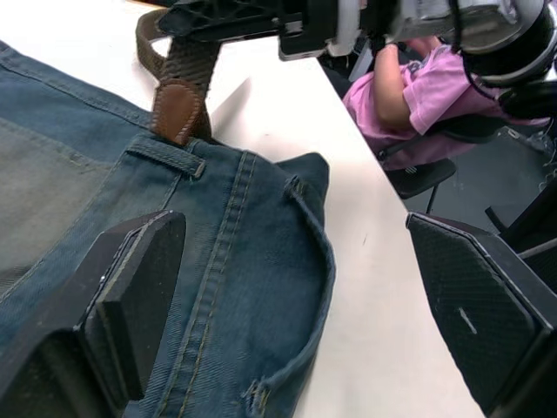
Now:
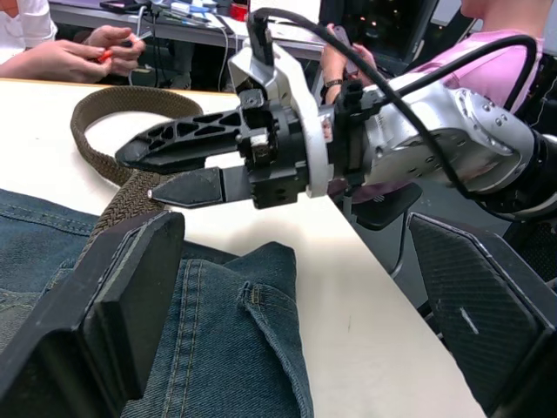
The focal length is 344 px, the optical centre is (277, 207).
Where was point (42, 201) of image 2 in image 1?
[114, 96]
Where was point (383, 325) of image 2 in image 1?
[393, 243]
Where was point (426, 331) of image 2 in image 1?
hidden
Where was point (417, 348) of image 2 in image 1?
hidden
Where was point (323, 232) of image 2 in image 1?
[354, 162]
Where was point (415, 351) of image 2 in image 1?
hidden
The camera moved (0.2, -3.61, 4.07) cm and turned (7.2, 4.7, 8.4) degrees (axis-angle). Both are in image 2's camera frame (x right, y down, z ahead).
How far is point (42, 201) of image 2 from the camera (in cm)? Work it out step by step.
In image 1: (114, 96)
Lens distortion: small
With the camera's turn undone = (114, 96) rotated by (-7.2, -4.7, -8.4) degrees = (71, 165)
Shift in y = 165 - 201 = -36 px
Pixels from centre = 165 - 207 = -42 px
Depth = (focal length * move down - pixels from centre * move ahead) / shift = (344 * (-3.61) - (-42) * 4.07) / (-36) = (-1241.84 - (-170.94)) / (-36) = -1070.9 / (-36) = 29.7 cm
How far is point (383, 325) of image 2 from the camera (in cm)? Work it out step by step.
In image 1: (393, 243)
Lens distortion: small
With the camera's turn undone = (393, 243) rotated by (-7.2, -4.7, -8.4) degrees = (371, 271)
Shift in y = 271 - 325 = -54 px
Pixels from centre = 271 - 207 = 64 px
Depth = (focal length * move down - pixels from centre * move ahead) / shift = (344 * (-3.61) - 64 * 4.07) / (-54) = (-1241.84 - 260.48) / (-54) = -1502.32 / (-54) = 27.8 cm
